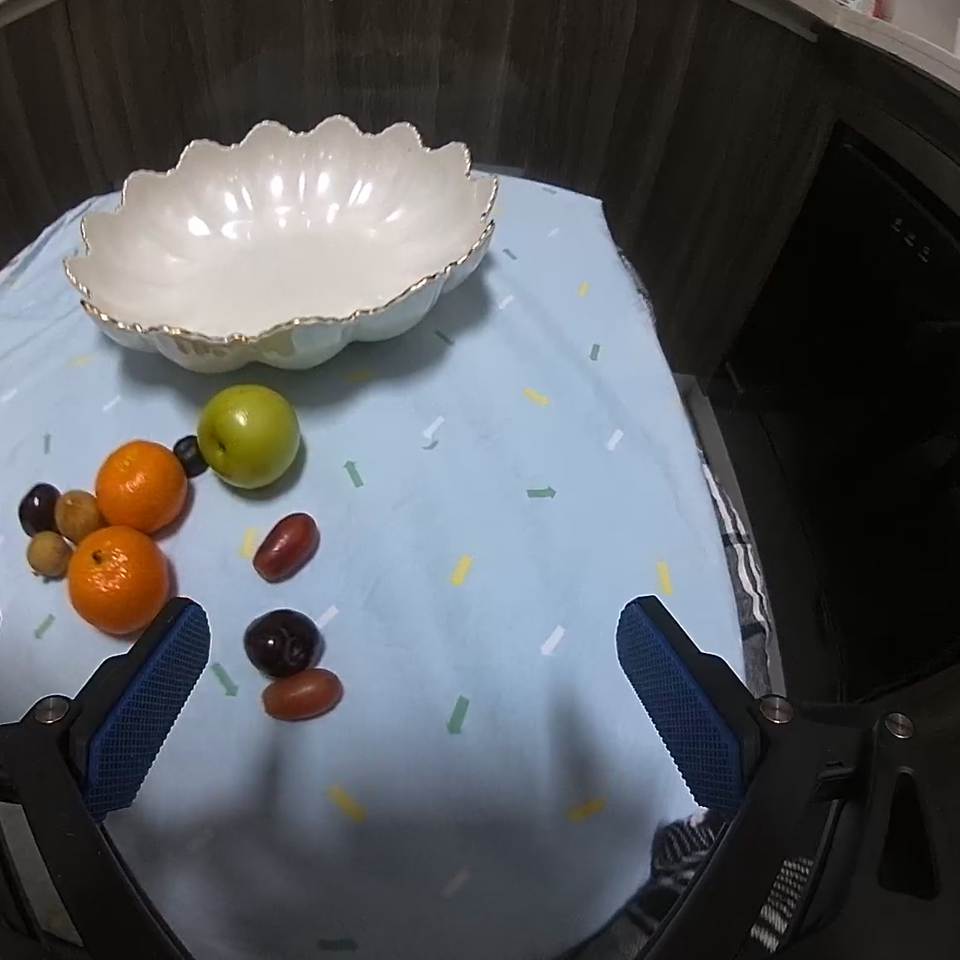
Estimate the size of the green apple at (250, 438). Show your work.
Actual size ≈ 4.9 cm
Opposite edges: (225, 388), (273, 483)
Size in the image = √((273 - 225)² + (483 - 388)²) = 106 px
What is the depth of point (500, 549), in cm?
22.3
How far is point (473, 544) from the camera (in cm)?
22.4
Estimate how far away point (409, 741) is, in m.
0.173
